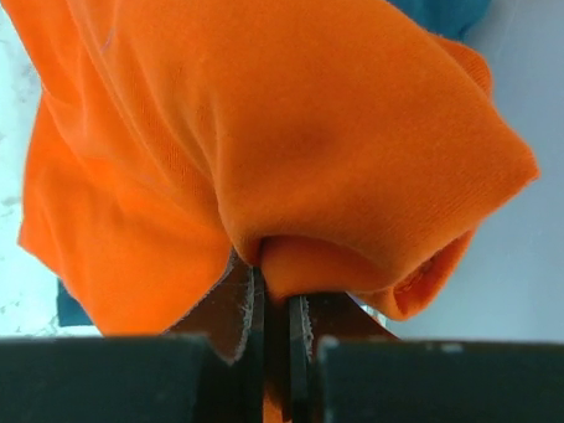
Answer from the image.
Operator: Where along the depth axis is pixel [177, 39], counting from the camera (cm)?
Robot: Roughly 11.2 cm from the viewpoint.
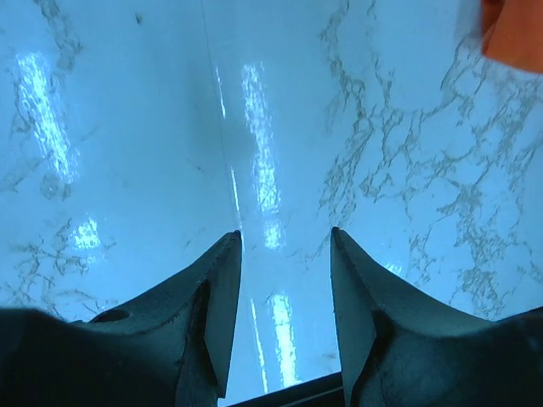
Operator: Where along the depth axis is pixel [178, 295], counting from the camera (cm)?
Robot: Roughly 9.0 cm from the viewpoint.
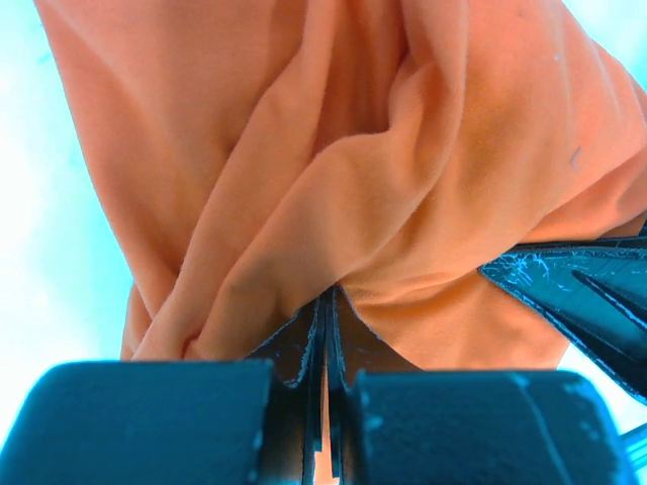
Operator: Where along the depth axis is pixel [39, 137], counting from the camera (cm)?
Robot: Roughly 9.8 cm from the viewpoint.
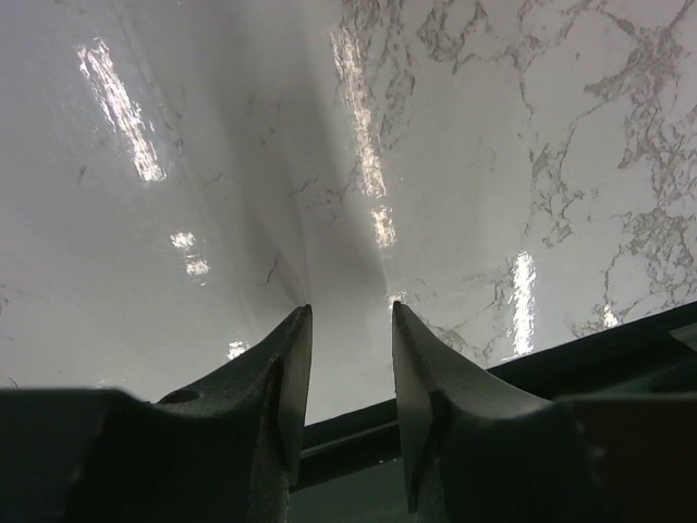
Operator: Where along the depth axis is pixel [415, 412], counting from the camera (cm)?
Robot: Roughly 9.1 cm from the viewpoint.
